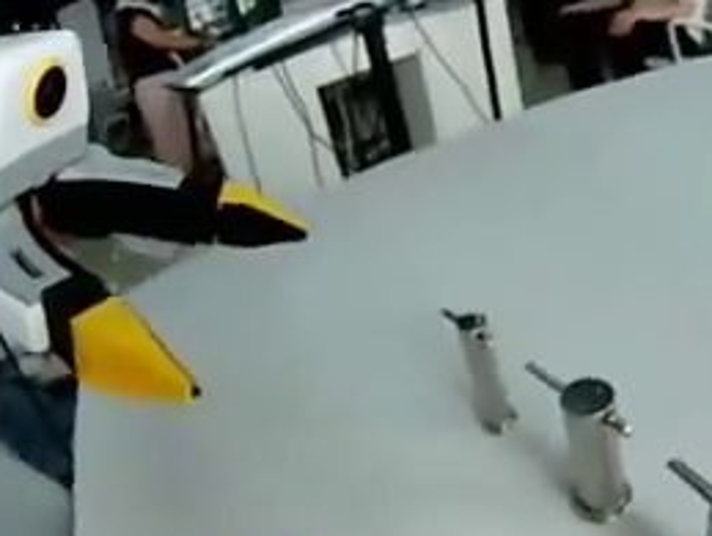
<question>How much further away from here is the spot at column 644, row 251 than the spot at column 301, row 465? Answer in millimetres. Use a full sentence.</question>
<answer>Compared with the spot at column 301, row 465, the spot at column 644, row 251 is farther from the lens by 63 millimetres.</answer>
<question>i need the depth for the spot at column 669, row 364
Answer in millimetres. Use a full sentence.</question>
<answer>From the viewpoint of this photo, the spot at column 669, row 364 is 264 millimetres away.</answer>
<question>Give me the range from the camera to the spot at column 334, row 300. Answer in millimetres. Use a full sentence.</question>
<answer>The camera is separated from the spot at column 334, row 300 by 427 millimetres.</answer>
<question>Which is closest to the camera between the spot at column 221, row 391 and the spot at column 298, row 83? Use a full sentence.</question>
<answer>Measured from the camera, the closer of the spot at column 221, row 391 and the spot at column 298, row 83 is the spot at column 221, row 391.</answer>
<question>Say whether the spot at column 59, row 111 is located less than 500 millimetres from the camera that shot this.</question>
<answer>yep</answer>
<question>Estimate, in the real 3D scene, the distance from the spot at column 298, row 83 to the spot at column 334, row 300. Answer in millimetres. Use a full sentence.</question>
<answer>A string stretched from the spot at column 298, row 83 to the spot at column 334, row 300 would measure 1708 millimetres.</answer>
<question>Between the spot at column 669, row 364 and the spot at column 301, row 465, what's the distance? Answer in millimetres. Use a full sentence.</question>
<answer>Measured point to point, the spot at column 669, row 364 and the spot at column 301, row 465 are 201 millimetres apart.</answer>
